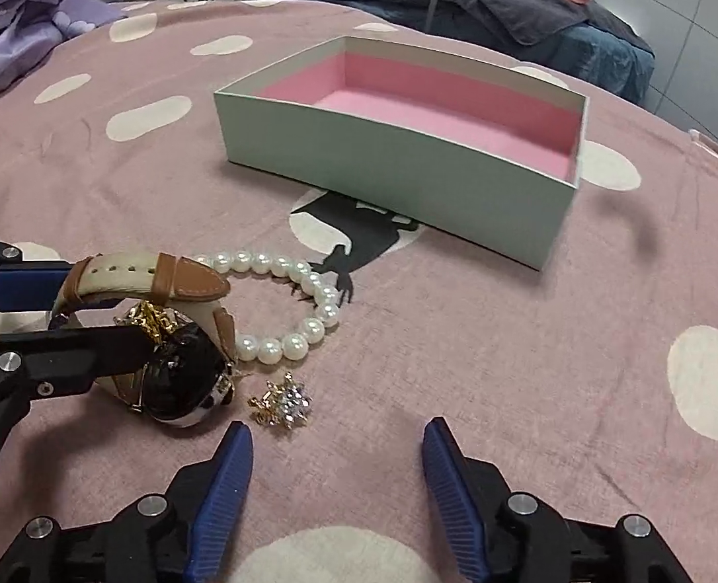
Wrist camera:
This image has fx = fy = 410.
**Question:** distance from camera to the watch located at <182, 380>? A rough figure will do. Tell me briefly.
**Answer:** Around 12 cm.

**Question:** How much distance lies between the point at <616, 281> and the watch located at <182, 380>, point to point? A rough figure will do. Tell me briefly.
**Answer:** approx 20 cm

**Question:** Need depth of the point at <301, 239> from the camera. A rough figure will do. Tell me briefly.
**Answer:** Maybe 19 cm.

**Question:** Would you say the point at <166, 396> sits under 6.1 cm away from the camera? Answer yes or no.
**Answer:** no

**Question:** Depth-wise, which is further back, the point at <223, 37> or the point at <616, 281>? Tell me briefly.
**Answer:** I think the point at <223, 37>.

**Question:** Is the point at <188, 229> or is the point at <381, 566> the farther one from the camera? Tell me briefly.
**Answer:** The point at <188, 229> is farther.

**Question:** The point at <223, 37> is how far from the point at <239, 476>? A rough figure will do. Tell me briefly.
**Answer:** Just about 49 cm.

